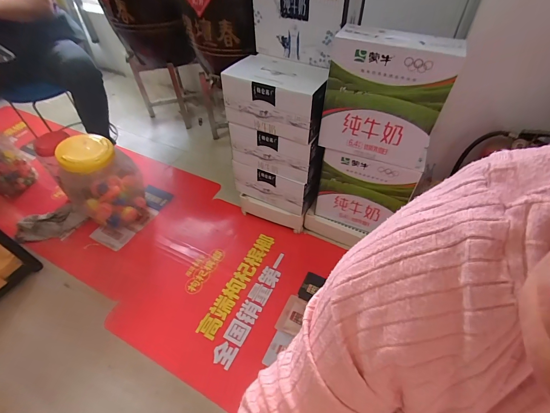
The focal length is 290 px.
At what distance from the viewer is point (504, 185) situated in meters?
0.155

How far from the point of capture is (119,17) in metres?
1.177

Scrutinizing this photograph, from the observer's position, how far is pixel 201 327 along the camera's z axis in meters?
0.871

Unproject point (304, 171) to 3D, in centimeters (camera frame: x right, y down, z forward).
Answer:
(9.2, -10.8, 89.2)

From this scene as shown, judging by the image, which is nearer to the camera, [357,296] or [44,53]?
[357,296]

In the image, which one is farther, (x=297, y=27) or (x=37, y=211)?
(x=37, y=211)

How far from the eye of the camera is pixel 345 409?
0.726 ft

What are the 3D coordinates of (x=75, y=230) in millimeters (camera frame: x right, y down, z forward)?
(-790, 93, 1151)

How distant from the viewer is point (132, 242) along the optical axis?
1.097m

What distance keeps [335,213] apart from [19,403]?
1024 millimetres

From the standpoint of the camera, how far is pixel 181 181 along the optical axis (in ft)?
4.289

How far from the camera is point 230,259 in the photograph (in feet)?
3.362

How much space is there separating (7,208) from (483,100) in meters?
1.876

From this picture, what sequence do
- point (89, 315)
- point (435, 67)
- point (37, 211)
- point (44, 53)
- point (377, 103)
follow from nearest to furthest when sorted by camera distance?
1. point (435, 67)
2. point (377, 103)
3. point (89, 315)
4. point (44, 53)
5. point (37, 211)

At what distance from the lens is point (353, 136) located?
0.780 meters

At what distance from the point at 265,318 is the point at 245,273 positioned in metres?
0.164

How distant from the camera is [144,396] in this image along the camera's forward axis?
0.768 meters

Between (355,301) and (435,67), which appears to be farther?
(435,67)

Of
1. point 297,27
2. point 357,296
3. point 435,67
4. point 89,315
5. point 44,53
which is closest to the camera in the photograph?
point 357,296

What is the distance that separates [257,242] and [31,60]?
105.7 centimetres

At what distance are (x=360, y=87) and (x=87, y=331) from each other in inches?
39.14

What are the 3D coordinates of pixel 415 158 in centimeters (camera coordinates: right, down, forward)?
(37.1, -12.6, 77.0)

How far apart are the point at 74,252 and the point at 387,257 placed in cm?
120.8
